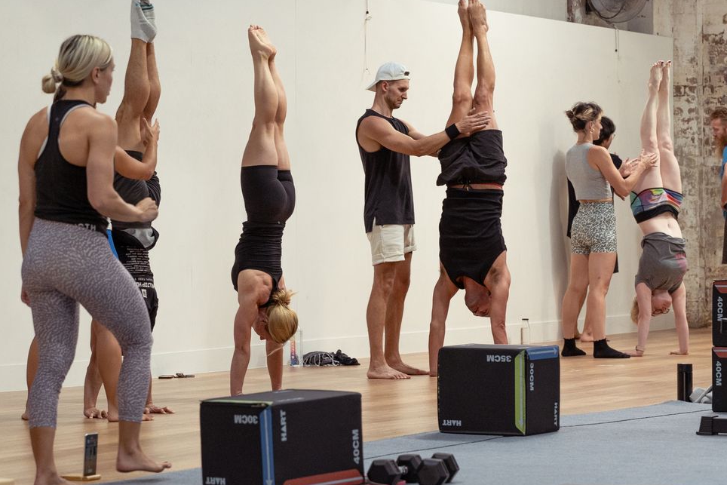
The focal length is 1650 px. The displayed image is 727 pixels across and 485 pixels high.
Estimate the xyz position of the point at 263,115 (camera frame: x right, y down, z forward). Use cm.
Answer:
(-43, -55, 718)

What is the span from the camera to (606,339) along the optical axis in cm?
1144

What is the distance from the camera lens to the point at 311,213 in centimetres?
1026

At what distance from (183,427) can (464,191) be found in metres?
2.73

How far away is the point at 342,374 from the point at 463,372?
9.57 feet

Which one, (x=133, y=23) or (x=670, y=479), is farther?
(x=133, y=23)

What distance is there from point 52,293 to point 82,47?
731 mm

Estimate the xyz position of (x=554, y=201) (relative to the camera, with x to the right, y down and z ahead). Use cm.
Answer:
(143, -30, 1225)

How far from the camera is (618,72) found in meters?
13.0

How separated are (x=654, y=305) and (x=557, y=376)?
446cm

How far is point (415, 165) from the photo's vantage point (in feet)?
36.0

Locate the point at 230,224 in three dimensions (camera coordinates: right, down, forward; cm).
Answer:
(-77, -11, 965)

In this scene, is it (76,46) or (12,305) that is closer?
(76,46)

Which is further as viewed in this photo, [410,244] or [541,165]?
[541,165]

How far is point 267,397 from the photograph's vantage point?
16.0 ft

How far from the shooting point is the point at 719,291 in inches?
299

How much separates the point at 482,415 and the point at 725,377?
3.69 feet

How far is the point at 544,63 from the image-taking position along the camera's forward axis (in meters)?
12.1

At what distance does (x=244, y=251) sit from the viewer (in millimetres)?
7152

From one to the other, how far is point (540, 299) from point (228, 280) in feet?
10.5

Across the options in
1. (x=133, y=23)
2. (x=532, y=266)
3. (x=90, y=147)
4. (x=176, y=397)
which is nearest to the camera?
(x=90, y=147)

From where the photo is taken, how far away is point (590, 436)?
20.1 ft

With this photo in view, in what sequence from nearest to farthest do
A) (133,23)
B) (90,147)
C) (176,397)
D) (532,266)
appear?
1. (90,147)
2. (133,23)
3. (176,397)
4. (532,266)
